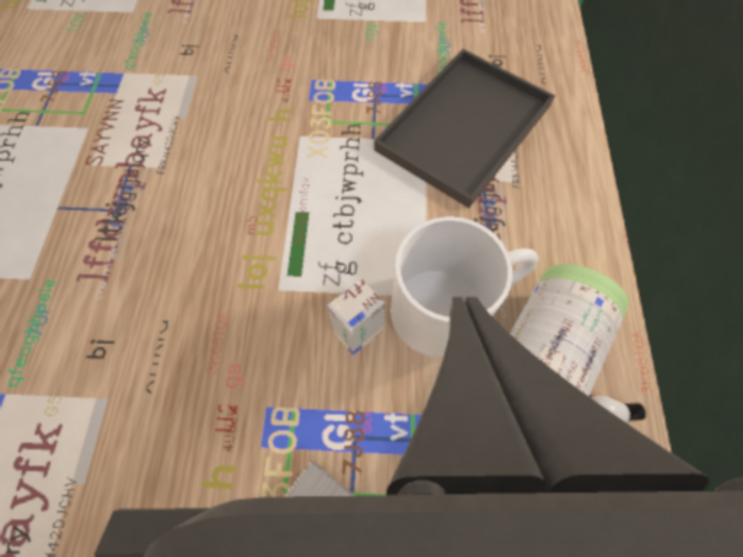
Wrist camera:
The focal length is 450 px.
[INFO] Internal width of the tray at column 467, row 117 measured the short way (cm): 11.1 cm
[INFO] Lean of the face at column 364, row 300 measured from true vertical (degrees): 90 deg
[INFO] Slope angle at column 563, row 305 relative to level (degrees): 25 deg
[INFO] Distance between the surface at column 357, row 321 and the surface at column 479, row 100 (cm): 31.3 cm
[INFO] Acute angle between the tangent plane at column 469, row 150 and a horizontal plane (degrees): 0 deg
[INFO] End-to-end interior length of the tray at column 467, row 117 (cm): 16.0 cm
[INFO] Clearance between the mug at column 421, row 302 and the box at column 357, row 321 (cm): 1.0 cm
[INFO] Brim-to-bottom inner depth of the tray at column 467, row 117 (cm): 1.1 cm
